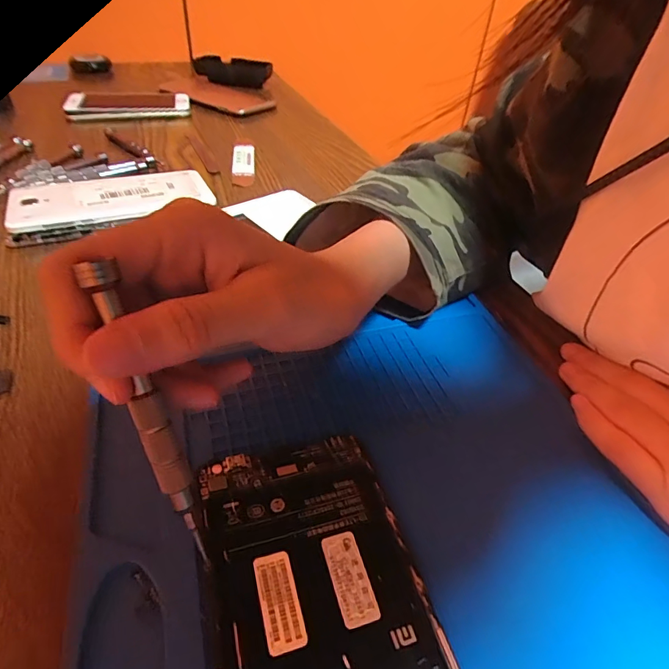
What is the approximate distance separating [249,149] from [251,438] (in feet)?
1.167

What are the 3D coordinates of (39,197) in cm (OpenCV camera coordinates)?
(-22.1, -10.3, 33.0)

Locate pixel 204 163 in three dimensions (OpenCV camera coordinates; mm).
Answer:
(-130, -172, 442)

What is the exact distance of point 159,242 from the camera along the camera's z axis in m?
0.137

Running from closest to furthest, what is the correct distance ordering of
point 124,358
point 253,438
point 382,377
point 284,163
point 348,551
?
point 124,358, point 348,551, point 253,438, point 382,377, point 284,163

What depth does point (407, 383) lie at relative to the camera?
0.236 meters

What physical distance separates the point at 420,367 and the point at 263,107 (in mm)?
463

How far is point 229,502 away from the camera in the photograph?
17.5 cm

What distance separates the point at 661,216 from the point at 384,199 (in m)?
0.128

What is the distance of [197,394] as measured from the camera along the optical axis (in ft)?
0.490

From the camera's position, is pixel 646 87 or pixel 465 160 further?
pixel 465 160

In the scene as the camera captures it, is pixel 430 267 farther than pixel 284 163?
No

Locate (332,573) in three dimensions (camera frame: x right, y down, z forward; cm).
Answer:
(-0.1, 8.5, 15.9)

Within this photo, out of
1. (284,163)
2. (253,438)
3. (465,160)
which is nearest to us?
(253,438)

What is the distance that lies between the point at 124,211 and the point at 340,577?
29.5 centimetres

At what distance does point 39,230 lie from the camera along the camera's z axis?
0.306 meters

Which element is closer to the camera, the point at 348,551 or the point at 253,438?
the point at 348,551

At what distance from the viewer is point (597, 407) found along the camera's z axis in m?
0.213

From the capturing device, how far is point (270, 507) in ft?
0.573

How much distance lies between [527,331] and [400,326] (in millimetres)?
84

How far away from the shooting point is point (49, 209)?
31.8 centimetres

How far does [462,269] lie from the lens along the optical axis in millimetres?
268

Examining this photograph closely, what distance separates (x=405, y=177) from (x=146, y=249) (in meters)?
0.188
